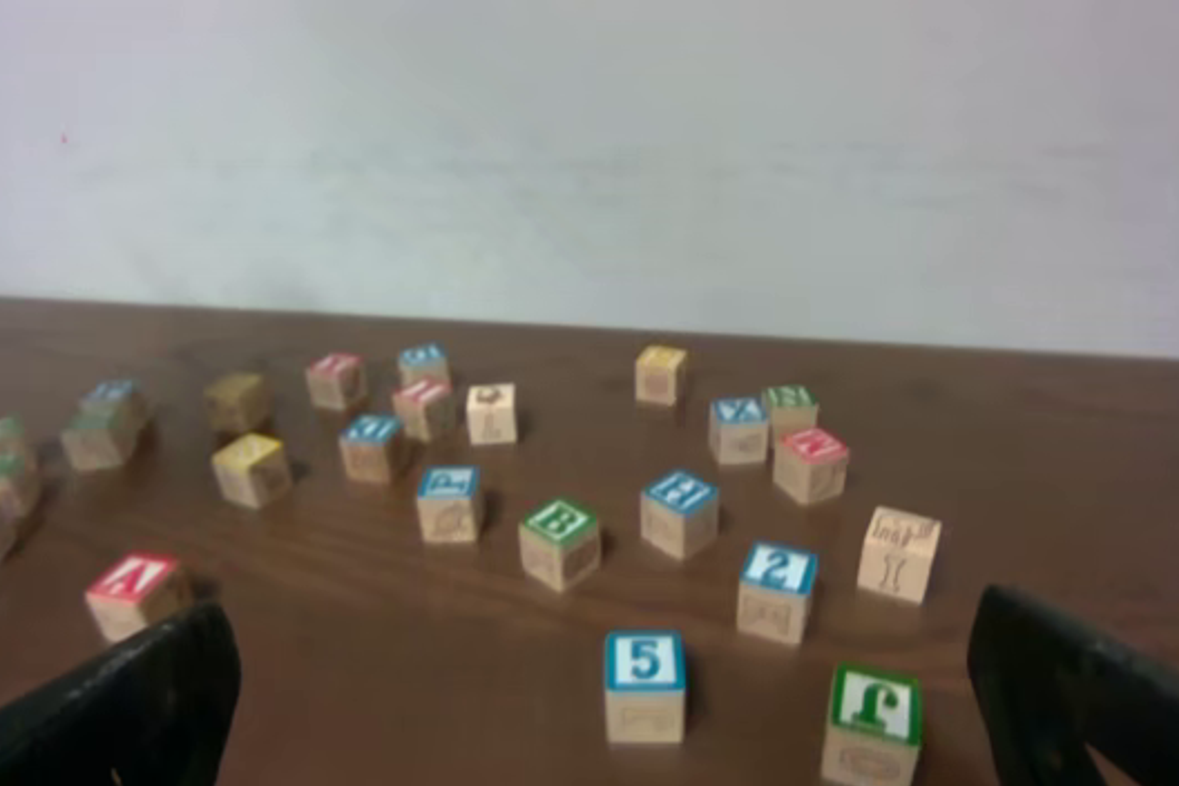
Q1. If the image is rotated 180 degrees, which side of the plain engraved block near [900, 539] does the blue-lettered block near [682, 499] end up on: right or left?
A1. right

Q2. In image pixels, stepping by dx = x of the plain engraved block near [900, 539] minus x of the blue-lettered block near [682, 499] moves you which way, left or right?
A2. right

